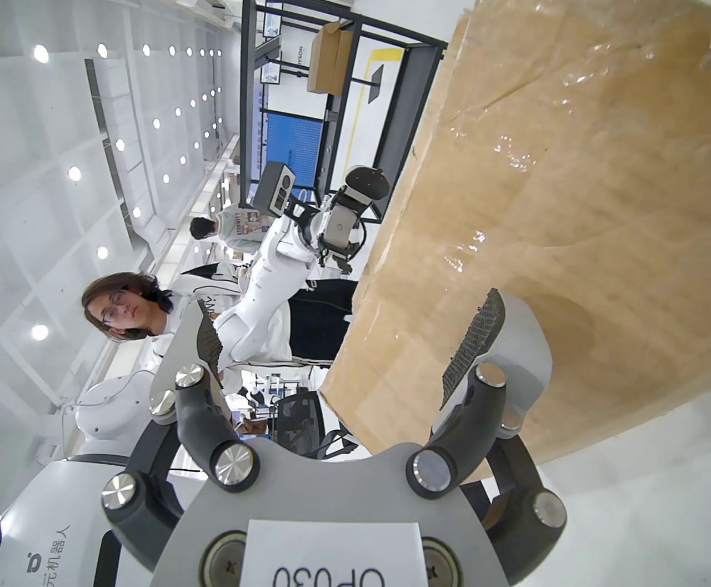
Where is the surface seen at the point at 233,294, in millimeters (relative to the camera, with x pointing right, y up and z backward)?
(-453, -52, -1111)

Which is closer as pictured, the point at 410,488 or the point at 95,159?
the point at 410,488

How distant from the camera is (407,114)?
114.1cm

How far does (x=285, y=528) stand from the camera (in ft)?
0.159

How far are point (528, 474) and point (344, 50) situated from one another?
1.239 metres

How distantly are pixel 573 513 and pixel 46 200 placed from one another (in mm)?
4914

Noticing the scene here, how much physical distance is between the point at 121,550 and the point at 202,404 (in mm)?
425

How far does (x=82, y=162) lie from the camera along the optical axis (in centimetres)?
338.0

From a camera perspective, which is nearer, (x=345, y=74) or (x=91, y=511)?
(x=91, y=511)

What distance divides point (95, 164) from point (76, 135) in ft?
1.413

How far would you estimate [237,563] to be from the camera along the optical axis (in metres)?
0.048

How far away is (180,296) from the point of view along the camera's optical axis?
1056 millimetres

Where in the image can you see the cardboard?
(527, 195)

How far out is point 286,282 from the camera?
1.877 feet

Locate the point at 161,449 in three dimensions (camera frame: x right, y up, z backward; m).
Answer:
(-0.051, -0.048, -0.074)

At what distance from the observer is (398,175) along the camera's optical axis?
1250mm

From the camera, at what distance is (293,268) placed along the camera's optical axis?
1.809 feet

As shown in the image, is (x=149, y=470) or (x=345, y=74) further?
(x=345, y=74)
